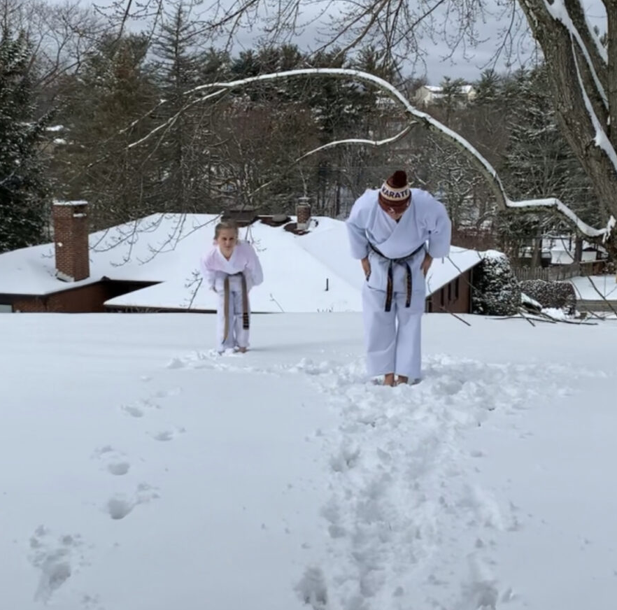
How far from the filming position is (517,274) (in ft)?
108

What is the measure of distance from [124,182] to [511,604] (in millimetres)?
7461

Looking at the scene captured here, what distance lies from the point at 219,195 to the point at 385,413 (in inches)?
671

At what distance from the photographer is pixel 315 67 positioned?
9218mm

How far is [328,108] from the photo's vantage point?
25.4 m

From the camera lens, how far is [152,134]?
824cm

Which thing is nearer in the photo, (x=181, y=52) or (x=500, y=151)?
(x=181, y=52)

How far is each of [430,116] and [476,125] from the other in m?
22.6

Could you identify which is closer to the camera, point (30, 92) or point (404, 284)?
point (404, 284)

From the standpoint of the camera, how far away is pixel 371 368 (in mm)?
4911

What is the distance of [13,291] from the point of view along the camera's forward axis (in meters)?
19.1

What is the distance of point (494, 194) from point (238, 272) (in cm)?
335

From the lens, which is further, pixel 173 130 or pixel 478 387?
pixel 173 130

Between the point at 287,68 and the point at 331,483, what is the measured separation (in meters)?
7.66

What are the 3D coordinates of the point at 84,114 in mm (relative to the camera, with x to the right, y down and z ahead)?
(-9456, -8044, 30088)

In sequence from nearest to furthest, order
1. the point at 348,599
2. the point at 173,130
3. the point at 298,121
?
the point at 348,599
the point at 173,130
the point at 298,121

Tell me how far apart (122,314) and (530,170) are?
27953mm

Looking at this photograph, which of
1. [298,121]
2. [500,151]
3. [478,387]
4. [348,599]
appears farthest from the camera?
[500,151]

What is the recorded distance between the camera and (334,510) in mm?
2856

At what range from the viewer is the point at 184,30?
7.82 m

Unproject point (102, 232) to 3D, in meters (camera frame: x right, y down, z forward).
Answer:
(-6.48, -2.28, 22.52)

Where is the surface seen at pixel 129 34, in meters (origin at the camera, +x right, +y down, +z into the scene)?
(-1.93, -2.92, 7.68)

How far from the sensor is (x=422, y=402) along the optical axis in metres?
4.29
